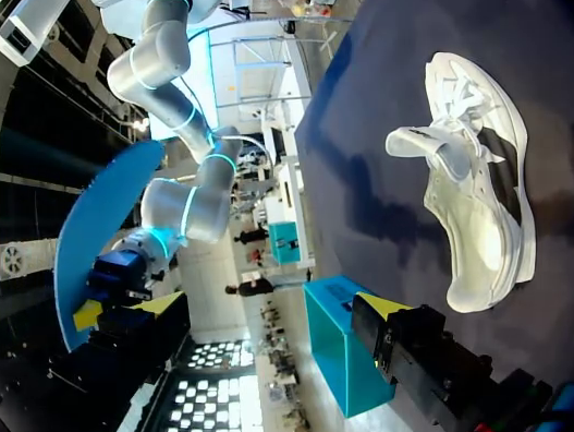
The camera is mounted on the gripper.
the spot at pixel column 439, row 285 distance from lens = 31.3 centimeters
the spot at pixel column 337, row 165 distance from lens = 67.5 centimeters
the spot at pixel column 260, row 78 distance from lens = 324.4 centimeters
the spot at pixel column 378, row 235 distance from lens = 50.5 centimeters
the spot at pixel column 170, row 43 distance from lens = 31.6 centimeters
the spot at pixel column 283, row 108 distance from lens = 350.7 centimeters
